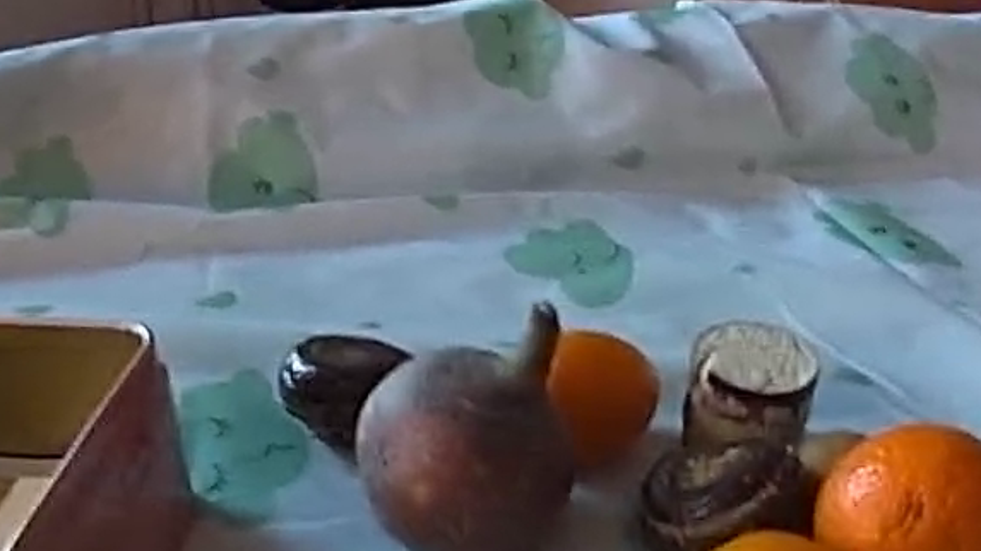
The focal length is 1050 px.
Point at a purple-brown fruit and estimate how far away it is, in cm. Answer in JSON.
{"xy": [464, 461], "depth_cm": 21.1}
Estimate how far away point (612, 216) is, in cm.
39.7
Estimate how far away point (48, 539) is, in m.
0.17
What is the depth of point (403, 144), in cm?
41.3
